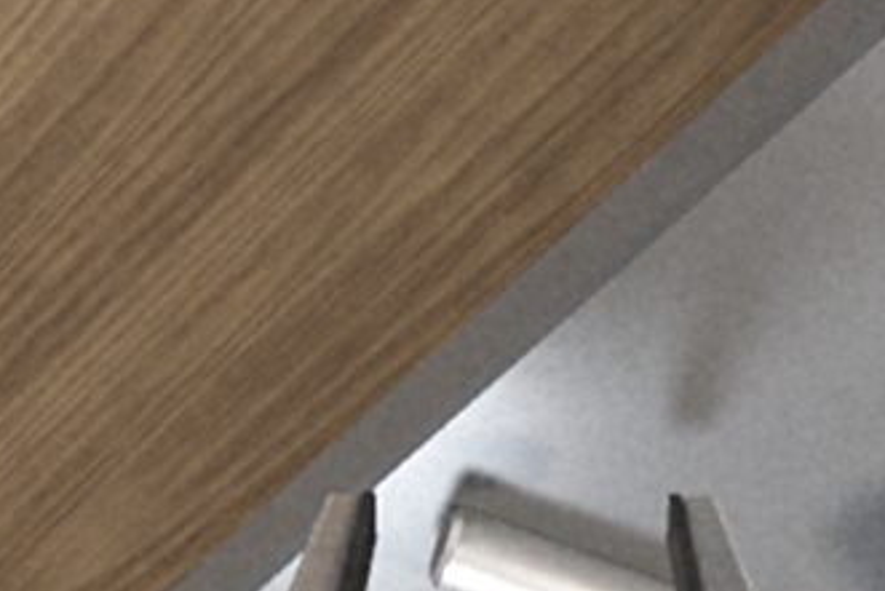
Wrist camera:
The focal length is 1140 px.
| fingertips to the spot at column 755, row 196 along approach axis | 18mm. |
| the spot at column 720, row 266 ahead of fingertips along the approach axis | 18mm. |
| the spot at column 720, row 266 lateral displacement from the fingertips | 31mm right. |
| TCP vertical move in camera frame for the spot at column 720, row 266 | Up. |
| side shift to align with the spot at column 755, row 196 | 36mm right. |
